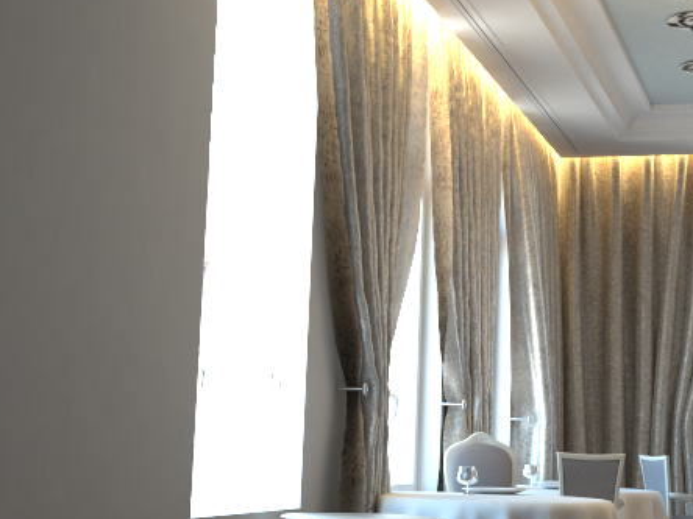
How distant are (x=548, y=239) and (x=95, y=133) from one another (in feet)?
26.4

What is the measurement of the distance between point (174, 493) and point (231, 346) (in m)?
1.78

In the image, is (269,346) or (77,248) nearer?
(77,248)

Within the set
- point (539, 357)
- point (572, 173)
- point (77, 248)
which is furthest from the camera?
point (572, 173)

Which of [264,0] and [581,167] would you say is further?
[581,167]

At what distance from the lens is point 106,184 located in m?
5.57

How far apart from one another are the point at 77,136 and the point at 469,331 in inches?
214

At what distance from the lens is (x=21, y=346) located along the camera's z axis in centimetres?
499

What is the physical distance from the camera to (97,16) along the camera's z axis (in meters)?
5.51

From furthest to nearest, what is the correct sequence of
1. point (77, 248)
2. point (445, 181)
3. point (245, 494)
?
point (445, 181)
point (245, 494)
point (77, 248)

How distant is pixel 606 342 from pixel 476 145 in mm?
3599

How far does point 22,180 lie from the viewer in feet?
16.4

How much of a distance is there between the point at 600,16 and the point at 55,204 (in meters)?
5.81

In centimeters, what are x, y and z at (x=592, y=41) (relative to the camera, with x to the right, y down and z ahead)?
(189, -168, 1052)

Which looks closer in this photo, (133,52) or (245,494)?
(133,52)

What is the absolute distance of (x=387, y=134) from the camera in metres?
8.51

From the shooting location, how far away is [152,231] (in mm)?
5935

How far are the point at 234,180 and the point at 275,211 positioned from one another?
12.4 inches

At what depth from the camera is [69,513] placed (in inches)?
208

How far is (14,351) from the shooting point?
16.2ft

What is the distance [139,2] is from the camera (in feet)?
19.2

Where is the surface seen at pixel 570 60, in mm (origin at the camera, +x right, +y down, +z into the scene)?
(1714, -1530, 10493)

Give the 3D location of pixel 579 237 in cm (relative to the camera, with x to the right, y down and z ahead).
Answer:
(233, -22, 1371)
